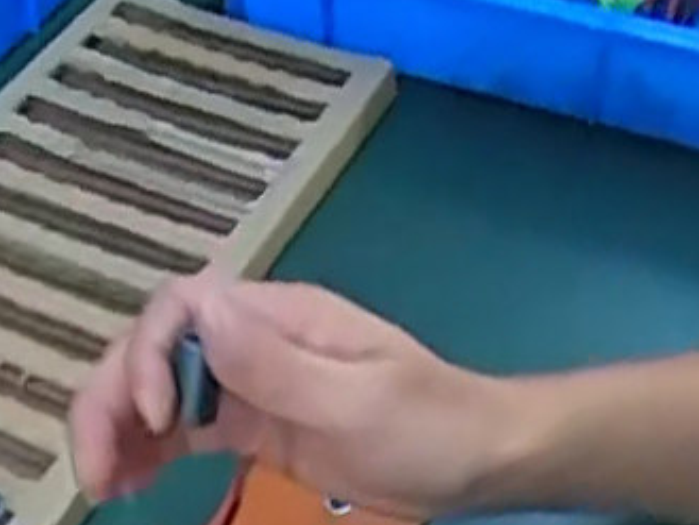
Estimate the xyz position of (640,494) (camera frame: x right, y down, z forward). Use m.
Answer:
(0.101, 0.081, 0.487)

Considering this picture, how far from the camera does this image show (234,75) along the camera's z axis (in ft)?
2.376

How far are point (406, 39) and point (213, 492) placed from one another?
28.1 cm

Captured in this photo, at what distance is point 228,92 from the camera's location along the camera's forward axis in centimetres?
71.2

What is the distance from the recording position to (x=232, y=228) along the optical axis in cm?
64.5

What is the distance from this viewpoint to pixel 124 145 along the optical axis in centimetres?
67.6

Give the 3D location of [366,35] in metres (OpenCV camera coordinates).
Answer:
(0.008, -0.118, 0.719)

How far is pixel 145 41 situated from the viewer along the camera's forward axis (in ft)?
2.405

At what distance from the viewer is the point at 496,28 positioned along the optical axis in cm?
69.0

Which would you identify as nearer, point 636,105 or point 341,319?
point 341,319

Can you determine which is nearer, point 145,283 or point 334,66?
point 145,283

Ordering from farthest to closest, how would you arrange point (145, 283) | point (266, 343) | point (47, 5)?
1. point (47, 5)
2. point (145, 283)
3. point (266, 343)

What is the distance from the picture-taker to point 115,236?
0.634 m

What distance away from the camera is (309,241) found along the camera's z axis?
2.157 feet

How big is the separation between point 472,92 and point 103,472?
368mm

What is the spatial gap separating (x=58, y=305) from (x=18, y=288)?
2.1 cm

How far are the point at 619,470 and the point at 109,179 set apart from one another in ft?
0.982

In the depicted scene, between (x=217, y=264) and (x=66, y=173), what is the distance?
96mm

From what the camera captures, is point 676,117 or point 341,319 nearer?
point 341,319

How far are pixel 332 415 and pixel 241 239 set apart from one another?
23.8cm

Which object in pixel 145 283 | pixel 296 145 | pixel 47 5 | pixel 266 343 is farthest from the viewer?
pixel 47 5

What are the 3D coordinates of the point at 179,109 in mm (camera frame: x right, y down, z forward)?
(-87, -78, 698)

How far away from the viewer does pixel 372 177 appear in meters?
0.688
